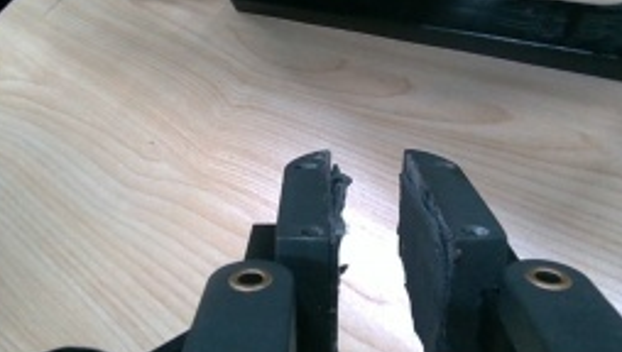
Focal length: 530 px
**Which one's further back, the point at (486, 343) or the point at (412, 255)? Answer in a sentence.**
As for the point at (486, 343) and the point at (412, 255), the farther away is the point at (412, 255).

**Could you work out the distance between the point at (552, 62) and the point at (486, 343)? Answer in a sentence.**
The distance separating the point at (552, 62) and the point at (486, 343) is roughly 17.9 centimetres.

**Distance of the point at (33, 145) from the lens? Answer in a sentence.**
The camera sees the point at (33, 145) at a depth of 35.8 centimetres.

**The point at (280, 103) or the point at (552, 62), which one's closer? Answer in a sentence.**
Of the point at (280, 103) and the point at (552, 62), the one nearer the lens is the point at (552, 62).

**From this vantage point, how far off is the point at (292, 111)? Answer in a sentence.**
In camera coordinates, the point at (292, 111) has a depth of 27.6 centimetres.

